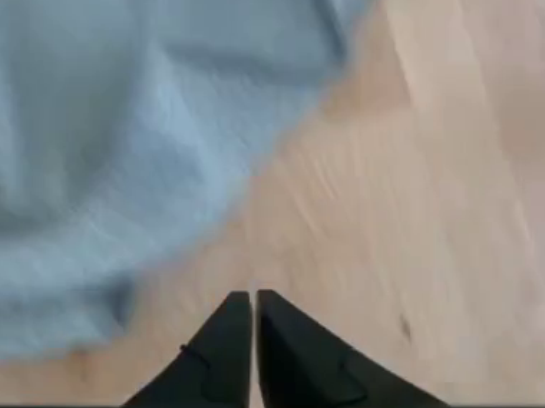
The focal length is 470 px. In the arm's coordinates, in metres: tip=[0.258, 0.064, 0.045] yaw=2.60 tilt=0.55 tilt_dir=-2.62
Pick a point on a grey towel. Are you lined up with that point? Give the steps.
Grey towel: at (17, 120)
Going straight down, the gripper lands at: (186, 301)
Gap right in the picture ~ -0.061 m
Gap up in the picture ~ 0.060 m
Picture right, in the arm's axes = (cos(yaw), sin(yaw)) = (cos(2.60), sin(2.60)) = (-0.857, 0.516)
Picture up, in the arm's axes = (-sin(yaw), cos(yaw)) = (-0.516, -0.857)
Move = gap right * picture right + gap up * picture up = -0.061 * (-0.857, 0.516) + 0.060 * (-0.516, -0.857) = (0.021, -0.083) m
Target = tip + move = (0.258, 0.064) + (0.021, -0.083) = (0.279, -0.019) m
Length of the move = sqrt(0.021**2 + (-0.083)**2) = 0.086 m
Lined up (within 0.02 m)? 0.086 >= 0.02, so no
